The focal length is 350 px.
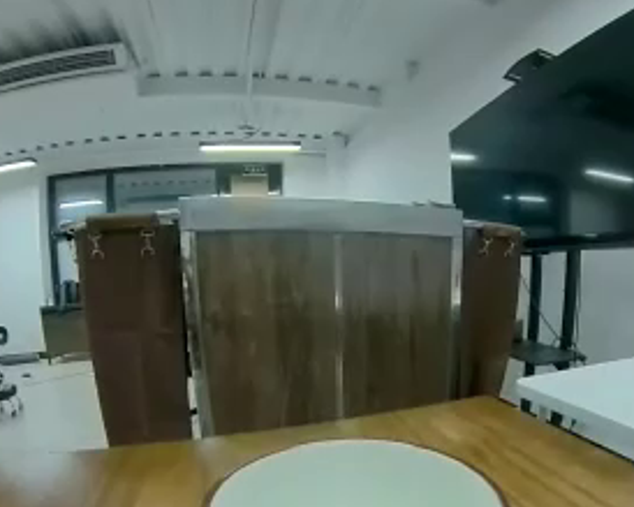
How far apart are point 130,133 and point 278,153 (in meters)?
1.967

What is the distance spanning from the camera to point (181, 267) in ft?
2.689

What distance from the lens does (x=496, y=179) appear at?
1.468m

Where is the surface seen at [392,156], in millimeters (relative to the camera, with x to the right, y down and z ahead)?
(730, -995, 3573)

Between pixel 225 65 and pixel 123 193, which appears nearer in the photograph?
pixel 225 65

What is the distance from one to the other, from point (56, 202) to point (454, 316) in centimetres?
553.7

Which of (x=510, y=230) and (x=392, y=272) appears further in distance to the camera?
(x=510, y=230)

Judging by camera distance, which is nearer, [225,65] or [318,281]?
[318,281]

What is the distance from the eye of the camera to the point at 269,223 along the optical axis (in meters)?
0.860

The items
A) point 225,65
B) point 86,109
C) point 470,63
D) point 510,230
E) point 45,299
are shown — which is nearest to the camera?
point 510,230

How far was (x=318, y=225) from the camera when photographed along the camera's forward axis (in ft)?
2.906

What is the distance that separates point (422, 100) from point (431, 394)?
278.6 cm

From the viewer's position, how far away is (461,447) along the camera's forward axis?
26.7cm

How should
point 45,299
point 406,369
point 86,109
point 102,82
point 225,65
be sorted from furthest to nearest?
point 45,299 → point 86,109 → point 225,65 → point 102,82 → point 406,369

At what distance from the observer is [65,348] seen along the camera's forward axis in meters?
3.993

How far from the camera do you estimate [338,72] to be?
3.509 metres

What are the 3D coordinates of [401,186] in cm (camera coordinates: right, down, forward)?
(78.5, -65.7, 337.1)

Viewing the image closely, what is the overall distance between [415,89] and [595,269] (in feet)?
7.858

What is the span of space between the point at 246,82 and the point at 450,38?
189.9 cm

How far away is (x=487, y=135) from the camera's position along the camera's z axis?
5.062 feet

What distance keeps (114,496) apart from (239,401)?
0.619 meters

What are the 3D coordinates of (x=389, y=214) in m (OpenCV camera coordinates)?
(0.188, -0.107, 0.931)

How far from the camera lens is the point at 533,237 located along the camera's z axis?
1.219m
